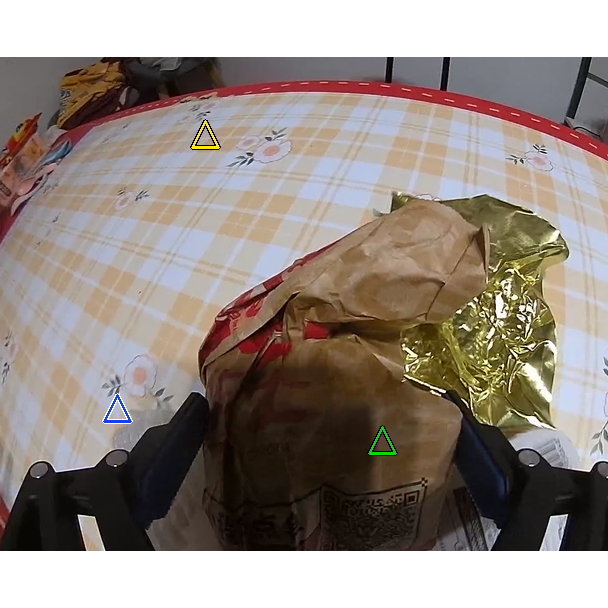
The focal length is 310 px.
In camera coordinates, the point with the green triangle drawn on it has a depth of 0.083 m.
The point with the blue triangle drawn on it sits 0.184 m from the camera.
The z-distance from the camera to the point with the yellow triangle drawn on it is 0.328 m.
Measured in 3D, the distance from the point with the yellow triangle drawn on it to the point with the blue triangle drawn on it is 0.316 m.
